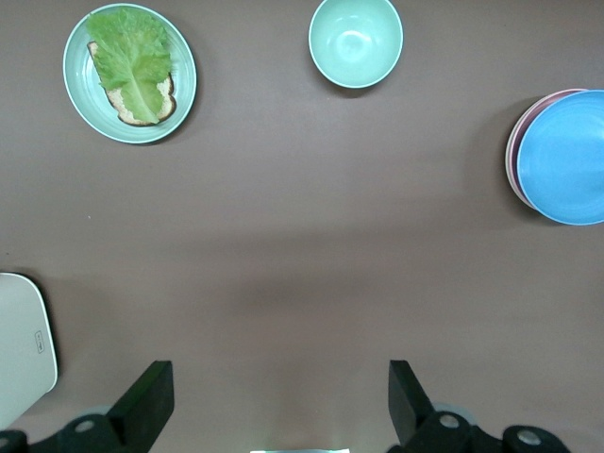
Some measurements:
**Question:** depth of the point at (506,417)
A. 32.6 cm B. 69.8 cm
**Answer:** B

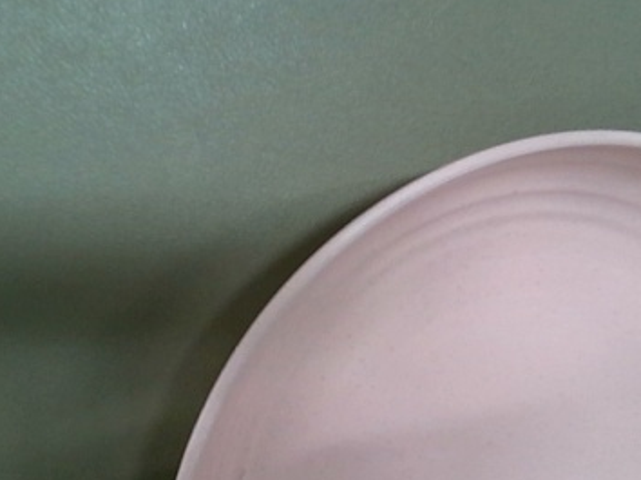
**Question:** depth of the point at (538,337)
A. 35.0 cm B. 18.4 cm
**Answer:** B

